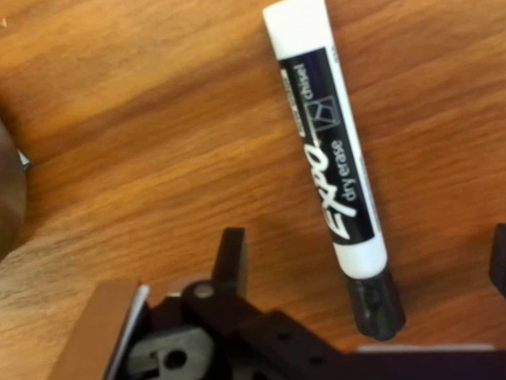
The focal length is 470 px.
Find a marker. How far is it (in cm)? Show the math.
Pixel: (322, 119)
Opposite edges: (311, 175), (364, 162)
Span in pixels = sqrt((364 - 311)^2 + (175 - 162)^2) = 55 px
True span: about 1.8 cm
Depth = focal length * true span / span in pixels = 470 * 1.8 / 55 = 15.4 cm
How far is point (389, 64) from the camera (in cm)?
15.6
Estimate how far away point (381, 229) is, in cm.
17.6
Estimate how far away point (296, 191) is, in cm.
17.4
